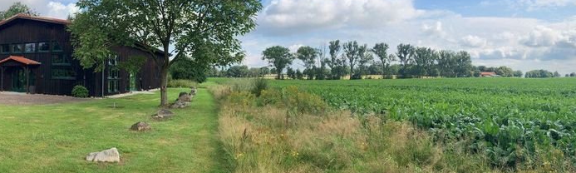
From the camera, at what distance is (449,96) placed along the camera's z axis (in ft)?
64.6

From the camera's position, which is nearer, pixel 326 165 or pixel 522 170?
pixel 522 170

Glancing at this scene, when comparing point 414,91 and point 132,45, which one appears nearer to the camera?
point 132,45

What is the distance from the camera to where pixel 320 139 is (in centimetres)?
876

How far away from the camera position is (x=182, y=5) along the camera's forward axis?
855 inches

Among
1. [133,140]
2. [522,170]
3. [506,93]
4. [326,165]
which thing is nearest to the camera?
[522,170]

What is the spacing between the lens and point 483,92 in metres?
27.5

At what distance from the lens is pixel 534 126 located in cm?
823

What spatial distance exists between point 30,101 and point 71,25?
456cm

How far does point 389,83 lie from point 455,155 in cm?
4444

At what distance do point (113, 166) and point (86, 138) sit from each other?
3540mm

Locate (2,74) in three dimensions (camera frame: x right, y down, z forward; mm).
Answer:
(-19922, -831, 31708)

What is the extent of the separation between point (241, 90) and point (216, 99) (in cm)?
157

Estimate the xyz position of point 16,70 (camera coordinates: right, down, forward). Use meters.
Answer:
(-18.77, -1.11, 31.28)

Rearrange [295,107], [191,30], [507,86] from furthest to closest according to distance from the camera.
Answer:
1. [507,86]
2. [191,30]
3. [295,107]

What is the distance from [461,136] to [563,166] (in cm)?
296

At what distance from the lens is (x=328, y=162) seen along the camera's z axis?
24.3 feet

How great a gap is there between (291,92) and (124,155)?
1273 centimetres

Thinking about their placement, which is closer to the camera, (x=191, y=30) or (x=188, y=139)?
(x=188, y=139)

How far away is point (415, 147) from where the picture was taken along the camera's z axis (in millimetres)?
7559

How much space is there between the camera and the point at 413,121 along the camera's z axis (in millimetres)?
10669

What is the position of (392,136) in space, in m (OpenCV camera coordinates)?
(2.08, 0.99, 8.26)

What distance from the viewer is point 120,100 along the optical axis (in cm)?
2533
